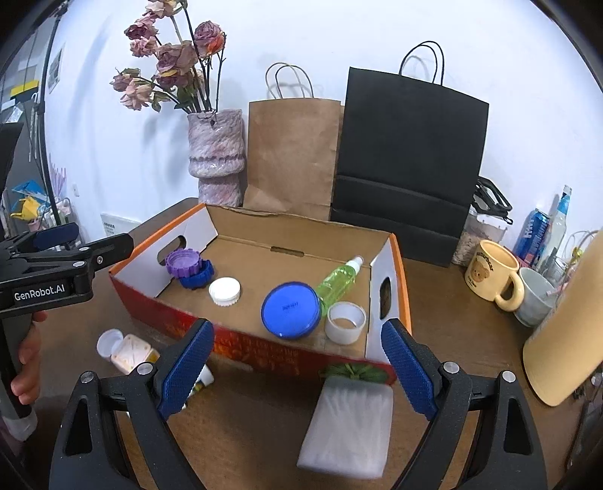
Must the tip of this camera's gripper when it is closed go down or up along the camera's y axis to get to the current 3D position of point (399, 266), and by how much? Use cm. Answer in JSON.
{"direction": "up", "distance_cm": 2.3}

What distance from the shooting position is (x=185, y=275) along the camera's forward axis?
0.283m

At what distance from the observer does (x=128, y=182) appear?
2.303 feet

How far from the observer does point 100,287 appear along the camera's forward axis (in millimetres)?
277

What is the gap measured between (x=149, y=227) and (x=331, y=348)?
466mm

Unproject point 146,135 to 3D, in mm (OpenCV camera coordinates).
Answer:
(-506, -397, 572)

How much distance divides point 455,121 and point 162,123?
0.748 metres

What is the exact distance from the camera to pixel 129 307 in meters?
0.230

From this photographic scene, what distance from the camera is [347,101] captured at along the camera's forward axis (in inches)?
12.30

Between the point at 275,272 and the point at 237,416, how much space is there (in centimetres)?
21.7

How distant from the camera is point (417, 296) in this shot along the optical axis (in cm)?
31.9

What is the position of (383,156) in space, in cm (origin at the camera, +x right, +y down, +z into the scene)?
(14.1, -16.2, 34.0)

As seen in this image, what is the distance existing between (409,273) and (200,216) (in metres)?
0.375

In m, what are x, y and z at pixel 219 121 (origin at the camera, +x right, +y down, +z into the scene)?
(-0.157, -0.268, 0.389)

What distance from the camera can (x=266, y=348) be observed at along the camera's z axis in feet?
0.573

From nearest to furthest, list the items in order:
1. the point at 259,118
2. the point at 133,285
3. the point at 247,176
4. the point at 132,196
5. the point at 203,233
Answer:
the point at 133,285 → the point at 203,233 → the point at 259,118 → the point at 247,176 → the point at 132,196

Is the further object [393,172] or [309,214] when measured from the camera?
[309,214]

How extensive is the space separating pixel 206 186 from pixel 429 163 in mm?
451

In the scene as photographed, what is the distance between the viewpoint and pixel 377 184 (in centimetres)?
36.7

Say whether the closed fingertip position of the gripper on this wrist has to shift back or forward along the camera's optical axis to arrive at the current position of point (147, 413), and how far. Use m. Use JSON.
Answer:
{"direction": "back", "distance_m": 0.085}

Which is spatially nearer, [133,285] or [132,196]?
[133,285]

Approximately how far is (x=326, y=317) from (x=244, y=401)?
0.127 metres

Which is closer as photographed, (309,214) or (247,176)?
(309,214)

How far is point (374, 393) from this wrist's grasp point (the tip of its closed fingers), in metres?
0.102

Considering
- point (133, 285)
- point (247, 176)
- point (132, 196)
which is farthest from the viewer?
point (132, 196)

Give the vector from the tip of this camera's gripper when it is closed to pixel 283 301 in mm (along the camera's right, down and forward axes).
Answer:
(-18, 15, 127)

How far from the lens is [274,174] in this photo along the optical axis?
0.461 m
